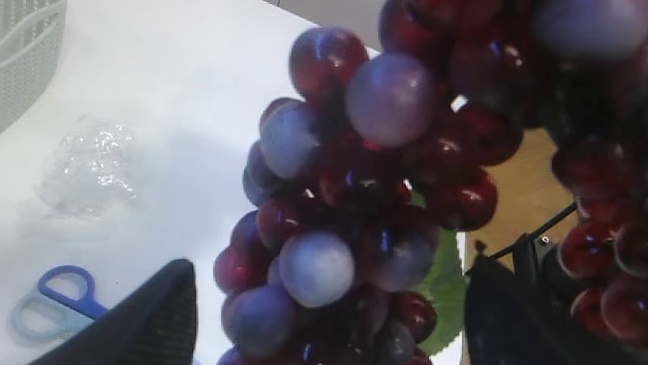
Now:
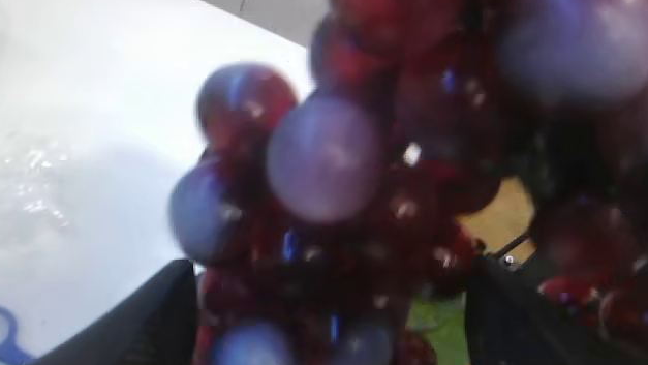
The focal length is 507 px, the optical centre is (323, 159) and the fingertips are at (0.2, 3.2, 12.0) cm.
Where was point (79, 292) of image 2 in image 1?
[147, 257]
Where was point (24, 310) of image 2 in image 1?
[99, 271]
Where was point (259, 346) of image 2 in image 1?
[328, 248]
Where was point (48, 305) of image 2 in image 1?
[120, 267]
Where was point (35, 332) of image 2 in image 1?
[110, 289]
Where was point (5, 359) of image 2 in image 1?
[84, 311]
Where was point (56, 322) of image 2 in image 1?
[127, 282]
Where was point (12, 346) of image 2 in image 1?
[91, 301]
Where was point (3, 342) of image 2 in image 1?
[83, 298]
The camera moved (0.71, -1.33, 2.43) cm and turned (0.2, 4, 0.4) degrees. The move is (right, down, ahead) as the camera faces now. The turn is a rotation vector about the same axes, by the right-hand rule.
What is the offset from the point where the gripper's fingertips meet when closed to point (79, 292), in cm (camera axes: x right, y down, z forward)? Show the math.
Match in image 1: (147, 257)
Lens distortion: small
Corrected for the turn = (147, 257) rotated by (-0.2, -4, -0.4) degrees = (107, 263)
Parallax in y = 263 - 292 = -29 px
Pixels from centre = 263 - 159 = 104 px
Depth = (focal length * move down - pixels from centre * move ahead) / parallax = (507 * (-1.33) - 104 * 2.43) / (-29) = (-674.31 - 252.72) / (-29) = -927.03 / (-29) = 32.0 cm
Right of the camera: about -15.2 cm
Down from the camera: about 8.3 cm
Offset = (right, down, depth) - fingertips = (-15.2, 8.3, 32.0) - (0.2, 3.2, 12.0) = (-15.4, 5.1, 20.0) cm
Between the fingers? no
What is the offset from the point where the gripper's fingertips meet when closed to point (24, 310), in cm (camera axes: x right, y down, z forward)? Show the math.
Match in image 1: (99, 271)
Lens distortion: small
Corrected for the turn = (99, 271) rotated by (-0.2, -4, -0.4) degrees = (56, 278)
Parallax in x = 56 - 24 = 32 px
Pixels from centre = 56 - 323 = -267 px
Depth = (focal length * move right - pixels from centre * move ahead) / parallax = (507 * 0.71 - (-267) * 2.43) / 32 = (359.97 - (-648.81)) / 32 = 1008.78 / 32 = 31.5 cm
Right of the camera: about -18.3 cm
Down from the camera: about 9.3 cm
Offset = (right, down, depth) - fingertips = (-18.3, 9.3, 31.5) - (0.2, 3.2, 12.0) = (-18.5, 6.1, 19.5) cm
Between the fingers? no
